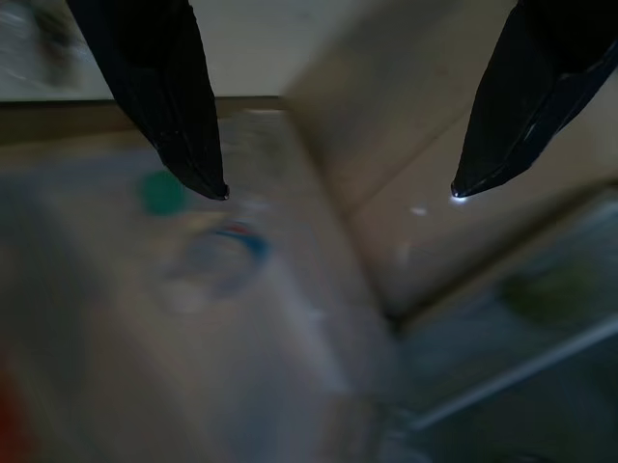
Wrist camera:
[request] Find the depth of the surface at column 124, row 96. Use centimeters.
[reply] 7
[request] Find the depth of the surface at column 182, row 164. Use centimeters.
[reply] 9
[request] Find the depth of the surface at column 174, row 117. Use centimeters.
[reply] 8
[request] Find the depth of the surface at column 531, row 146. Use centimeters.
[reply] 8
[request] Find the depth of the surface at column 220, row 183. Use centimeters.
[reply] 10
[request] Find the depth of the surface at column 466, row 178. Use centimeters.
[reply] 10
